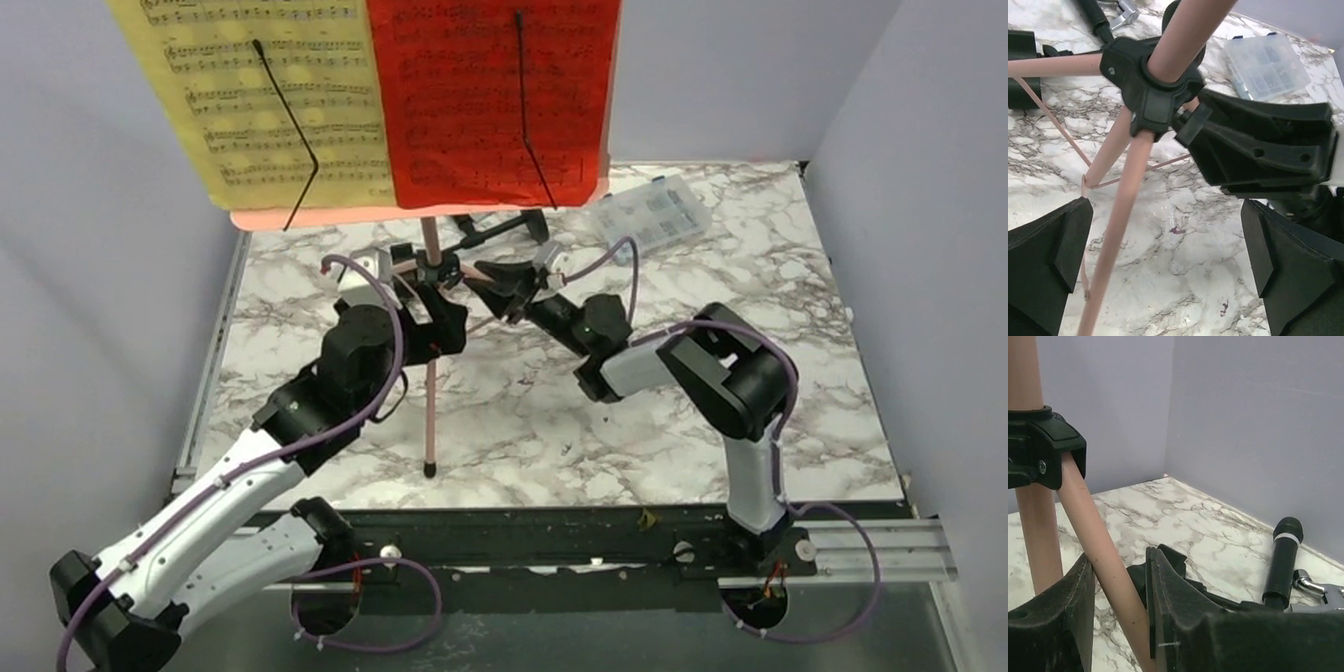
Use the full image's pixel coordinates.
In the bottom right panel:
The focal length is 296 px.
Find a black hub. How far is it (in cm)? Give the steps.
Pixel: (1016, 448)
Endpoints: (1014, 411), (1014, 488)
Size in the image = 488 - 411 = 77 px
Actual size ~ 3.5 cm
Depth = focal length * actual size / size in the image = 296 * 3.5 / 77 = 13.5 cm
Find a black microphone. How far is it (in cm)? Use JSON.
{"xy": [1282, 562], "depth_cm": 41.4}
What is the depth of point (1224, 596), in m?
0.40
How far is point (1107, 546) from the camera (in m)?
0.13
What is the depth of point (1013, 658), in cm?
4.9
